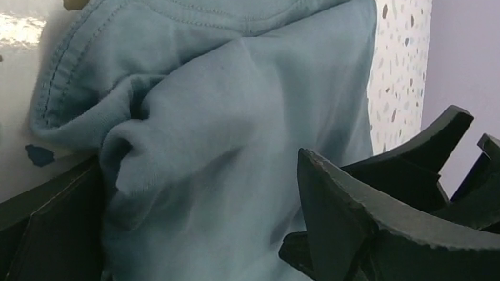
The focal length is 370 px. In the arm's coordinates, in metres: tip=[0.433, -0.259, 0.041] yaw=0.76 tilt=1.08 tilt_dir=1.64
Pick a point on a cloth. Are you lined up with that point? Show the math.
Cloth: pixel (196, 75)
Where the gripper would land if lowered straight down: (208, 156)
Gap right in the picture ≈ -0.002 m
Gap up in the picture ≈ 0.032 m
Picture right, in the arm's axes = (cos(yaw), sin(yaw)) = (cos(0.76), sin(0.76)) = (0.725, 0.689)
Picture up, in the arm's axes = (-sin(yaw), cos(yaw)) = (-0.689, 0.725)
Move = gap right * picture right + gap up * picture up = -0.002 * (0.725, 0.689) + 0.032 * (-0.689, 0.725) = (-0.023, 0.022) m
Goal = tip + move = (0.433, -0.259) + (-0.023, 0.022) = (0.410, -0.237) m
Distance to move = sqrt((-0.023)^2 + 0.022^2) = 0.032 m
Lined up (within 0.02 m)? 0.032 >= 0.02, so no
